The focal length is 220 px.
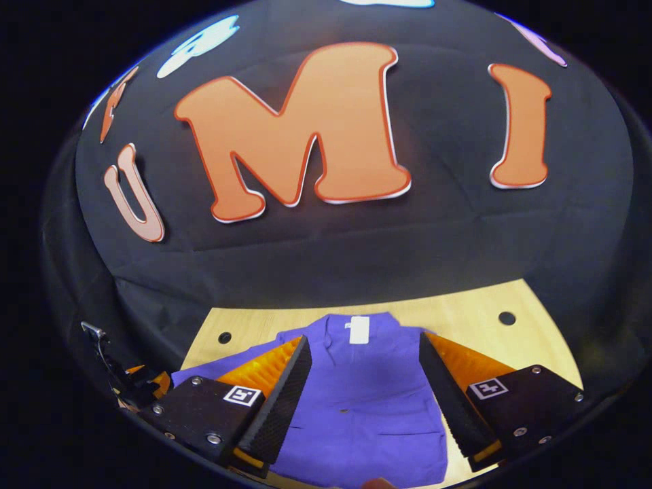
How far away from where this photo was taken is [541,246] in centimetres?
38.8

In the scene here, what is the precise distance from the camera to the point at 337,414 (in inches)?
12.20

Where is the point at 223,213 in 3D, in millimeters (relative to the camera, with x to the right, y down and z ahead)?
(-202, -69, 391)

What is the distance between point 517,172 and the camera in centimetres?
27.9

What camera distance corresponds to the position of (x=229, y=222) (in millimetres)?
411

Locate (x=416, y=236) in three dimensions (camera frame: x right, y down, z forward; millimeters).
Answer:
(181, -20, 410)

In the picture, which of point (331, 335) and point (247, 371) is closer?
point (247, 371)

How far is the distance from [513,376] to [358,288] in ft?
1.66

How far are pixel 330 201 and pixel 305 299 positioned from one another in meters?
0.36

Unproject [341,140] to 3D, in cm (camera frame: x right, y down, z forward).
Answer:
(1.7, -17.4, 28.6)

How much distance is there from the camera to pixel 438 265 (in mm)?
471

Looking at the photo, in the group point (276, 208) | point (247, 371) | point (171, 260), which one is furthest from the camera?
point (171, 260)

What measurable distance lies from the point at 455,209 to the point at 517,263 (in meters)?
0.35

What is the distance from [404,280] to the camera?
0.52 meters

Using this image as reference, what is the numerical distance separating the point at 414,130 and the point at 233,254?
46.3 cm

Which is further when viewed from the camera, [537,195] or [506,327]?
[506,327]

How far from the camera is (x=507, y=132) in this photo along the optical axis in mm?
231

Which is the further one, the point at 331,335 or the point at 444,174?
the point at 331,335

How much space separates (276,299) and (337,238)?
1.067ft

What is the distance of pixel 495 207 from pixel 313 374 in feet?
1.91

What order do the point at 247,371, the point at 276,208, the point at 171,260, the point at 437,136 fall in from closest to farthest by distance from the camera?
the point at 247,371, the point at 437,136, the point at 276,208, the point at 171,260

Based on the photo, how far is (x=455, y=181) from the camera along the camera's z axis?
31.8 cm

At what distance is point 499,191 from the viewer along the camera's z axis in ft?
1.03
